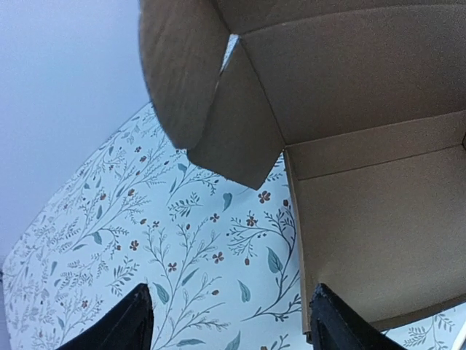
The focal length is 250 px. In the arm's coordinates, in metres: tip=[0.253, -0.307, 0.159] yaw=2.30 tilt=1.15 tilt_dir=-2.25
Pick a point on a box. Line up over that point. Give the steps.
Box: pixel (382, 113)
Spot straight below the gripper: (286, 323)
Offset right in the image ~ 0.135 m
Offset up in the image ~ 0.163 m
Image right, in the arm's axes = (cos(yaw), sin(yaw)) = (cos(2.30), sin(2.30)) = (-0.666, 0.746)
Image up, in the arm's axes = (-sin(yaw), cos(yaw)) = (-0.746, -0.666)
Move = offset right * image right + offset up * image up = 0.135 * (-0.666, 0.746) + 0.163 * (-0.746, -0.666) = (-0.212, -0.008) m
Target = tip + move = (0.253, -0.307) + (-0.212, -0.008) = (0.041, -0.315) m
Length of the move = sqrt((-0.212)**2 + (-0.008)**2) = 0.212 m
Lined up to begin with (within 0.02 m)? 0.212 >= 0.02, so no
